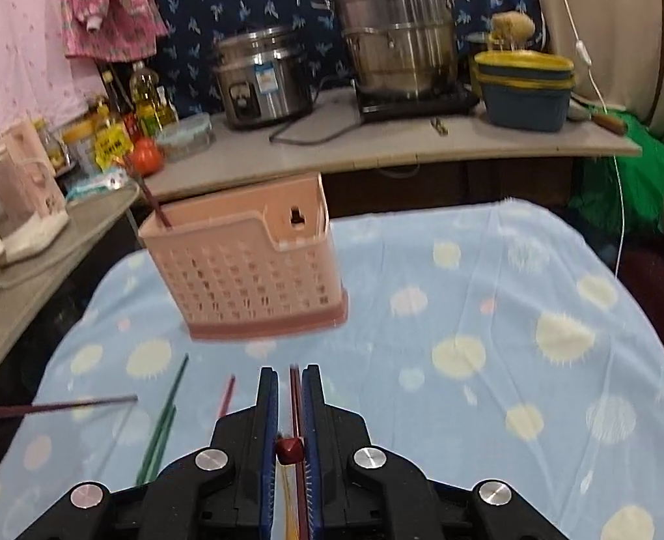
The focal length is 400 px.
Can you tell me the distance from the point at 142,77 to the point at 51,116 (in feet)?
1.029

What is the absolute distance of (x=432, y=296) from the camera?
43.1 cm

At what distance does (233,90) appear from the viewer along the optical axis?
0.943 meters

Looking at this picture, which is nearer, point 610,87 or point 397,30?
point 397,30

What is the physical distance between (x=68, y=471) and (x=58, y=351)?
220 mm

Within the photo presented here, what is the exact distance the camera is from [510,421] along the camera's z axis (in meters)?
0.290

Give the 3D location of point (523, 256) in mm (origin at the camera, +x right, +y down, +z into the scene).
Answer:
(222, -16, 432)

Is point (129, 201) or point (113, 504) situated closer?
point (113, 504)

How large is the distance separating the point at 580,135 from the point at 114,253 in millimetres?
1046

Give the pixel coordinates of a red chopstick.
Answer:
(290, 450)

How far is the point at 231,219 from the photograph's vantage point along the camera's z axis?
1.149 ft

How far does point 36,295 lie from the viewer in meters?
0.494

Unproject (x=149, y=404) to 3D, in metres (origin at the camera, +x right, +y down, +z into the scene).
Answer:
(-0.190, 0.141, 0.376)

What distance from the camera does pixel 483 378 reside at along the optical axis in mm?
332

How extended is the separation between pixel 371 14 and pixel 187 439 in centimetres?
84.6

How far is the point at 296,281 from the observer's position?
397 millimetres

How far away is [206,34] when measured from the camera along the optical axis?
3.624 ft

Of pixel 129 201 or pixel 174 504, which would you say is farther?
pixel 129 201
